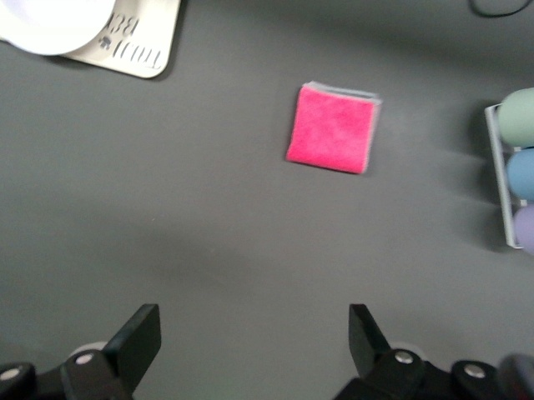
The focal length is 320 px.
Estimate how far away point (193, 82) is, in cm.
50.5
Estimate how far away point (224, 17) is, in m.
0.490
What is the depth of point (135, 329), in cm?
12.5
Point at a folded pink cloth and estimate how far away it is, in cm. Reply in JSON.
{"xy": [332, 127], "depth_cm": 48.3}
